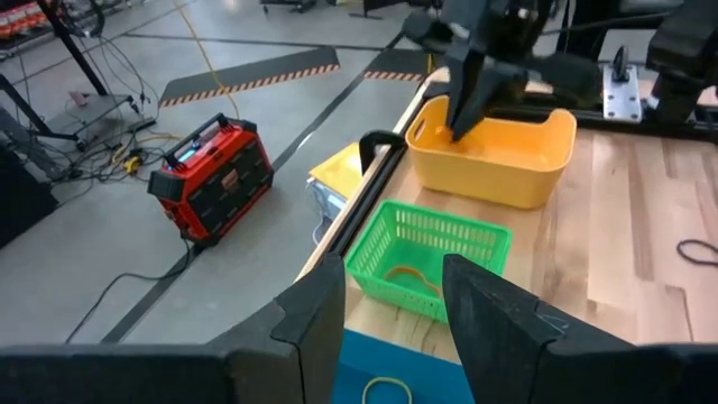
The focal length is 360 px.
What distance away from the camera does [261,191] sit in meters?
1.84

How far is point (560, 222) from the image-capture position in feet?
1.48

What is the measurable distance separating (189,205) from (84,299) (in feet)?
2.12

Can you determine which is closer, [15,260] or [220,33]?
[15,260]

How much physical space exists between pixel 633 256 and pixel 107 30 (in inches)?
219.68

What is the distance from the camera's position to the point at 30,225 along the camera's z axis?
6.418ft

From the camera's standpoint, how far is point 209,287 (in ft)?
4.91

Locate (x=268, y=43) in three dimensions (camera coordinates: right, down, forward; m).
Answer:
(-0.884, -1.532, 3.416)

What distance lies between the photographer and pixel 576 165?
0.52m

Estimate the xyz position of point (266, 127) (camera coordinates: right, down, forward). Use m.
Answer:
(-0.619, -0.504, 2.347)

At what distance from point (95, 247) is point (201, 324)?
842mm

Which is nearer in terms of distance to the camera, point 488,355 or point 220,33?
point 488,355

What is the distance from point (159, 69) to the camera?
3.32 metres

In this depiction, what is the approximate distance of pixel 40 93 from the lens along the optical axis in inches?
119.55

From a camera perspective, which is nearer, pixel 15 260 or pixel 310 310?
pixel 310 310

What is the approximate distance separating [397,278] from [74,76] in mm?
4015

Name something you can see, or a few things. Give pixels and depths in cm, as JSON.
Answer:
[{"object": "blue basket", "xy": [381, 370], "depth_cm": 33.8}]

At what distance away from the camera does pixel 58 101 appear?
285.9 cm
